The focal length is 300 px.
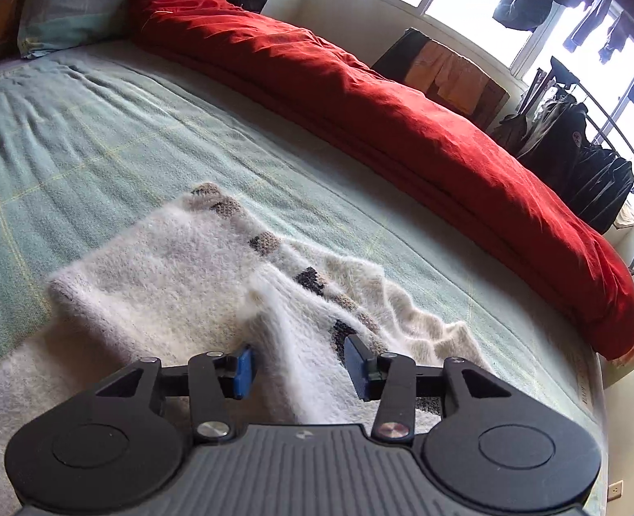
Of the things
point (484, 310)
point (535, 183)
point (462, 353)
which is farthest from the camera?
point (535, 183)

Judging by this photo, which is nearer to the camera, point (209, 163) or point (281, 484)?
point (281, 484)

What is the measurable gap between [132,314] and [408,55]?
5.378ft

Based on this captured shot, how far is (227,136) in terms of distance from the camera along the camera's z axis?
15.93 inches

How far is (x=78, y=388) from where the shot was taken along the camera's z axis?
0.123 m

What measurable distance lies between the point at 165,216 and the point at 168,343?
11.3 centimetres

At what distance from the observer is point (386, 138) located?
20.01 inches

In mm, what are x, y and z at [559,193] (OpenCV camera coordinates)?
(991, -276, 932)

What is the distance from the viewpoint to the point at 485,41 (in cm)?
148.0

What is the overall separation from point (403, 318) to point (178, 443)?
263 millimetres

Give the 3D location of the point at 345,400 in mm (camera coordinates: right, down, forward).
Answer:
(17, 81, 162)

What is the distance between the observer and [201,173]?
32.9 centimetres

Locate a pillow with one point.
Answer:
[70, 22]

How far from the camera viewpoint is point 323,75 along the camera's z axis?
51.0 cm

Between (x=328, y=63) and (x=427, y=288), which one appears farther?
(x=328, y=63)

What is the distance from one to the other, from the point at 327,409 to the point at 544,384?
1.327 feet

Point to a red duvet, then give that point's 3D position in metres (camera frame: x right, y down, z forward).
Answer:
[396, 125], at (0.143, -0.237, 0.497)

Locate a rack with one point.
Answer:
[603,111]

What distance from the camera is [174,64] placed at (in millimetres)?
548

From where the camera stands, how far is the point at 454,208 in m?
0.515
